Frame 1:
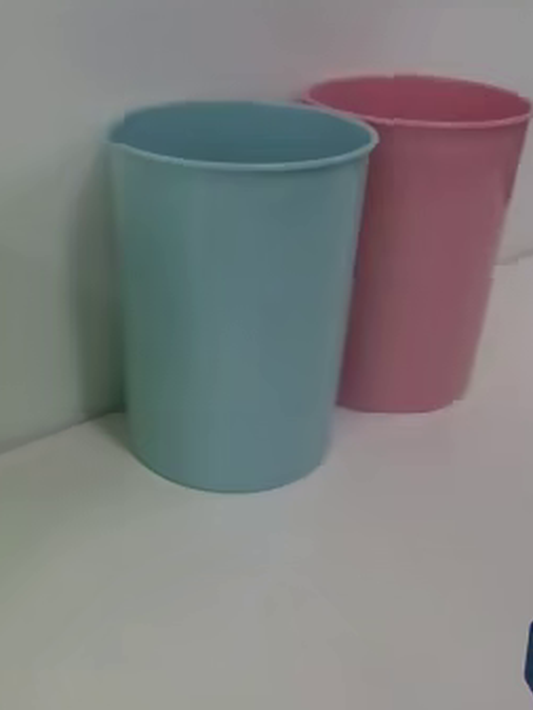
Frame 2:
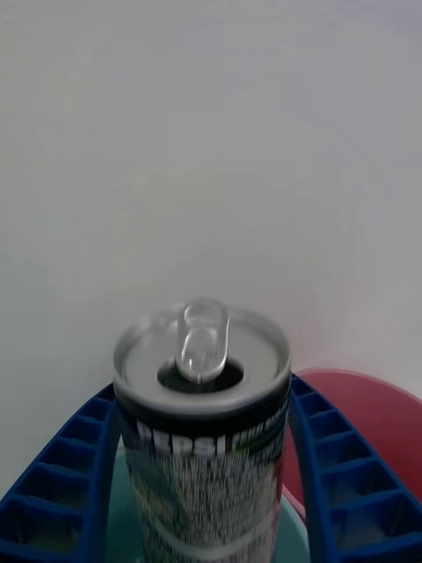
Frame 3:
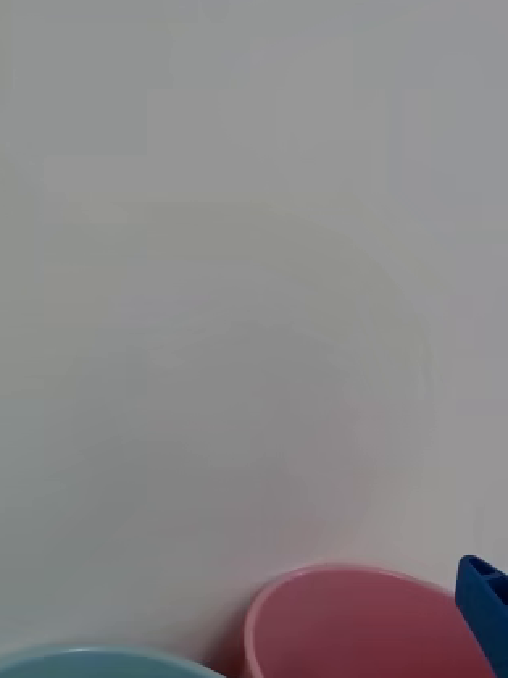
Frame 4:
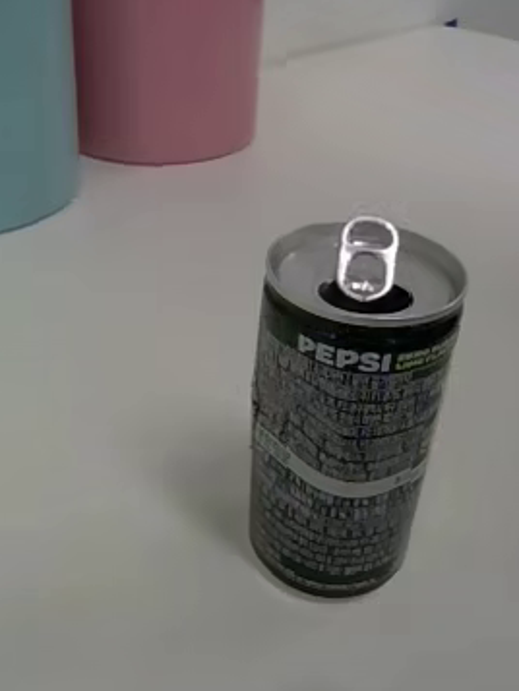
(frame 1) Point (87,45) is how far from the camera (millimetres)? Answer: About 515 mm from the camera.
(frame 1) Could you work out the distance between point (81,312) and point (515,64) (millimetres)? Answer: About 476 mm, straight-line.
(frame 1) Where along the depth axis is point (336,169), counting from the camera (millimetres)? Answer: Depth: 474 mm.
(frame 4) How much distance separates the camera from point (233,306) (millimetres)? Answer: Roughly 379 mm from the viewpoint.
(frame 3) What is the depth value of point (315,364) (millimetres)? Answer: Roughly 301 mm.
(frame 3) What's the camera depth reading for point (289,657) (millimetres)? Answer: I'd estimate 340 mm.
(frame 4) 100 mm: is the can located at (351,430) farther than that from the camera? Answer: Yes.
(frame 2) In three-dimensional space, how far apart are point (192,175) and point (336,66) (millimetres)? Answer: Around 113 mm.
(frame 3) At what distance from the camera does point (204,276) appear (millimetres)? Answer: 247 mm from the camera.
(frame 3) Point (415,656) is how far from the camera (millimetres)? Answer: The depth is 361 mm.
